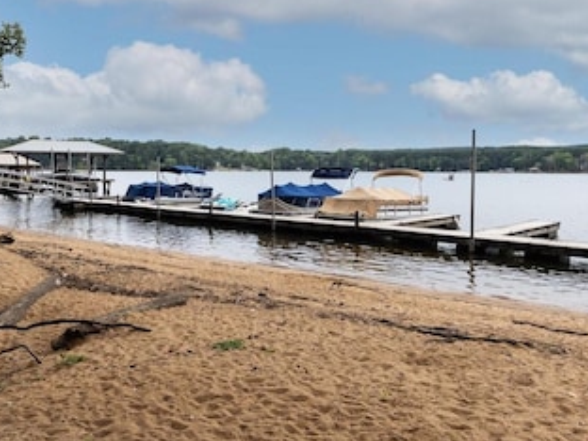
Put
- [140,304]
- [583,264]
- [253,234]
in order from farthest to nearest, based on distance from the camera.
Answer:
[253,234]
[583,264]
[140,304]

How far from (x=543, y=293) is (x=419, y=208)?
22.3 metres

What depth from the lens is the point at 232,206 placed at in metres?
40.5

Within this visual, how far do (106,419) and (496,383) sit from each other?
3527 millimetres

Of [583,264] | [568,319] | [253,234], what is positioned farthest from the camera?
[253,234]

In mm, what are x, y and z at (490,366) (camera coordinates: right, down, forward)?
(1916, 1416, 7113)

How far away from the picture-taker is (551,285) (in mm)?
19227

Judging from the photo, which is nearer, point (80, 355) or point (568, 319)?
point (80, 355)

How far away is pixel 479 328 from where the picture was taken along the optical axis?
949 cm

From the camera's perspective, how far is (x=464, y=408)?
563cm

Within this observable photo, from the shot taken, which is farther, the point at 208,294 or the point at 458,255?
the point at 458,255

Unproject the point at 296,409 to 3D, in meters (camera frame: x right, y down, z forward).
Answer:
(0.00, 1.40, 5.28)

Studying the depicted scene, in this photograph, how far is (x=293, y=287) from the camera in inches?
530

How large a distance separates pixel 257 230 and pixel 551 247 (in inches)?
496

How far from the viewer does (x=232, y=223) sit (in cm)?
3247

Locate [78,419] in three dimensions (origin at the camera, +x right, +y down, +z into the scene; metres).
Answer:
(-1.54, 1.40, 4.85)

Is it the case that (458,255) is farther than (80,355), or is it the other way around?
(458,255)

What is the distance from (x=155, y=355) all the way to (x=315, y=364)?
5.10 feet

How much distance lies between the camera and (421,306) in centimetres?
1189

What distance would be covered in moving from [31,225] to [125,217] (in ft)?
19.3

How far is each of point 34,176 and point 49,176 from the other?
1.45 metres

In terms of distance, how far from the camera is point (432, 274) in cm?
2029

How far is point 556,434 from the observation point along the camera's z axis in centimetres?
517
